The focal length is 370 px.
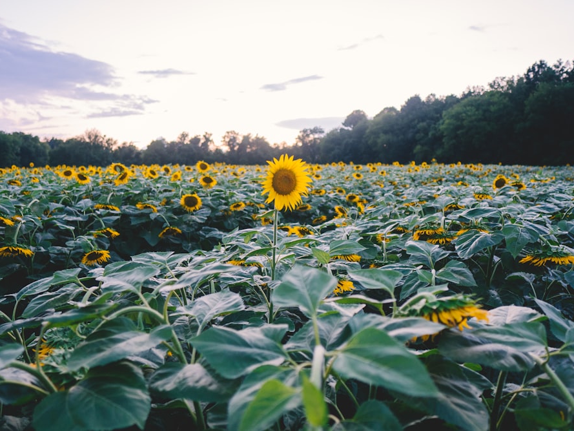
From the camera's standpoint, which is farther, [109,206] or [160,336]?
[109,206]

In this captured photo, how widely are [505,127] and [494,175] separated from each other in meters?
39.8

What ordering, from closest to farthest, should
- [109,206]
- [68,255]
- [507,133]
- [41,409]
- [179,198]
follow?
[41,409] < [68,255] < [109,206] < [179,198] < [507,133]

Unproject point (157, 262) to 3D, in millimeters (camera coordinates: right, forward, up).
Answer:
(-424, 1196, -152)

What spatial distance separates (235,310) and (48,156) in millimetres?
33870

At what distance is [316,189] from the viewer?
21.4 feet

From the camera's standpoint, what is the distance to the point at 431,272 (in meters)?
1.15

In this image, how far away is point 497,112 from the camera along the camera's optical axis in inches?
1748

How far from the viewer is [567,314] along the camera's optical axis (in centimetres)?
181

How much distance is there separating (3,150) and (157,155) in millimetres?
9906

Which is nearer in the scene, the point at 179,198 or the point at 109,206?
the point at 109,206

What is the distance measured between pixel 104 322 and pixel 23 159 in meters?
34.6

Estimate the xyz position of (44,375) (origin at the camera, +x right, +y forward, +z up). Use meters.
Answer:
(-0.40, 0.61, -0.27)

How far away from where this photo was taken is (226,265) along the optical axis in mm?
952

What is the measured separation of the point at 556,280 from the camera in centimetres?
158

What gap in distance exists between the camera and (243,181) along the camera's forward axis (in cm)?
713

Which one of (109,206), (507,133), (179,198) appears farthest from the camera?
(507,133)

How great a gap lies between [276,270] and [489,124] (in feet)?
167

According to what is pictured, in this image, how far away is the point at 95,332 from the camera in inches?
25.7

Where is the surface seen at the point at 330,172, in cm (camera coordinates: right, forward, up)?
(137, 1138, 135)

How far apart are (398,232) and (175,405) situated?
1.76 meters

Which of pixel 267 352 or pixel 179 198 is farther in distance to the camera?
pixel 179 198

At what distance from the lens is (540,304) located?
783 millimetres
